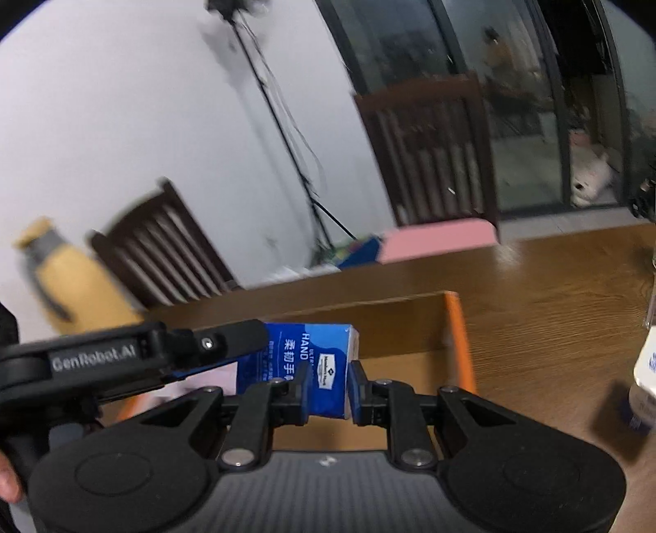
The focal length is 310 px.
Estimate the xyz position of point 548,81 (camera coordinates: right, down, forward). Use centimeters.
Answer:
(124.1, -121.8, 104.7)

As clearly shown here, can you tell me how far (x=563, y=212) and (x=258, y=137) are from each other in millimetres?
1921

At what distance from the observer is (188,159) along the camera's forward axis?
3.433ft

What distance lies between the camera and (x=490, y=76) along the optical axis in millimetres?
1174

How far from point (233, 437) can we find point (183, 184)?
1189mm

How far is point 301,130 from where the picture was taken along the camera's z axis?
4.842 feet

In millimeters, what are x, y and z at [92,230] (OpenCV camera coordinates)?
(-669, -186, 650)

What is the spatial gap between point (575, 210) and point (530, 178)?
1.215 ft

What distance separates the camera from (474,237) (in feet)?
2.75

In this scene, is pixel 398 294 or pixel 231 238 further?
pixel 231 238

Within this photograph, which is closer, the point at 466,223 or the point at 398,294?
the point at 398,294

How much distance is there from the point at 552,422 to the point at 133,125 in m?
1.26

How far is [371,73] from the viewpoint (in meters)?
1.32

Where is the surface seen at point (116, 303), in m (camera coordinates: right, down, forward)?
(-0.346, 0.011, 0.408)

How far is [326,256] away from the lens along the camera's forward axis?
5.802 feet

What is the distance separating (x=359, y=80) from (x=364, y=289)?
147.9 centimetres

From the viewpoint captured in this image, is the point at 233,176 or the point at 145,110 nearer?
the point at 145,110

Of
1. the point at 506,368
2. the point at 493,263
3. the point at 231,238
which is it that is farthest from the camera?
the point at 231,238

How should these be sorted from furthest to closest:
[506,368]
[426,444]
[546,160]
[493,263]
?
[546,160] > [493,263] > [506,368] > [426,444]

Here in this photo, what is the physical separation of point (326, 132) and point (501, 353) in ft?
5.10

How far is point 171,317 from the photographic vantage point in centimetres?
56.0

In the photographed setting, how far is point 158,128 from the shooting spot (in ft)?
2.92

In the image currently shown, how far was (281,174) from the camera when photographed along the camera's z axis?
1676 mm
